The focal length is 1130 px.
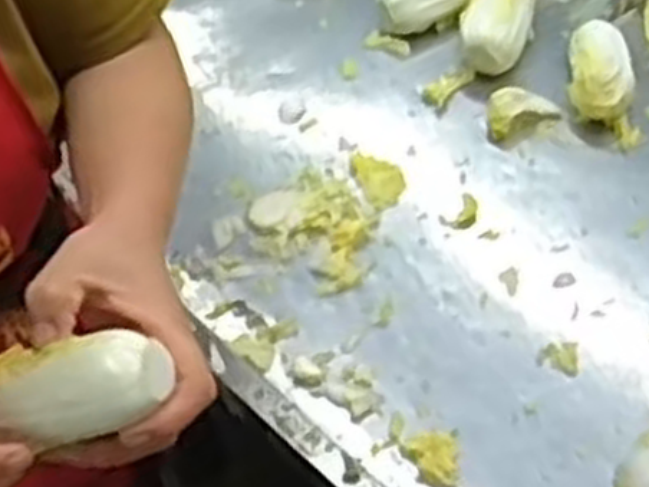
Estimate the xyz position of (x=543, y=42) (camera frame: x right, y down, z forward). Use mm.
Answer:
(193, -178, 980)

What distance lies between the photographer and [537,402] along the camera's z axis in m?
0.764

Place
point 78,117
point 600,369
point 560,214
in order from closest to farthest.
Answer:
1. point 78,117
2. point 600,369
3. point 560,214

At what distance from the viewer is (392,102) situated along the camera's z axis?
93.7 cm

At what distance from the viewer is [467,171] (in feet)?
2.927

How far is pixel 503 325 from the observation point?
0.808m

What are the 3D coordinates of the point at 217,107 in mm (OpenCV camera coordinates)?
(-85, -112, 953)

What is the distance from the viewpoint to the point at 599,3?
997mm

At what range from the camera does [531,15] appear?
0.958 metres

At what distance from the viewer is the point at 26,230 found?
0.747m

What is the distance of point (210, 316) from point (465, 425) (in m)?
0.200

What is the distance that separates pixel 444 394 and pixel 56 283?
31.9 centimetres

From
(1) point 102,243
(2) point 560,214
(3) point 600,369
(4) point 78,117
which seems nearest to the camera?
(1) point 102,243

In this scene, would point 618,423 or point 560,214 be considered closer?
point 618,423

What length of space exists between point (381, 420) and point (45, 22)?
12.84 inches

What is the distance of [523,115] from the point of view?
0.911m

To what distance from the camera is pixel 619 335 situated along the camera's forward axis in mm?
798

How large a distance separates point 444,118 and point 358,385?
0.258m

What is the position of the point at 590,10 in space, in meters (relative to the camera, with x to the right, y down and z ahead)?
(0.239, -0.210, 0.991)

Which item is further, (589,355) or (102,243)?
(589,355)

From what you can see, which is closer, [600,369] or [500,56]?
[600,369]

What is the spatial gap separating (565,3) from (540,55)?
6.4cm

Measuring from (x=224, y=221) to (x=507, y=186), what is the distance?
0.219 m
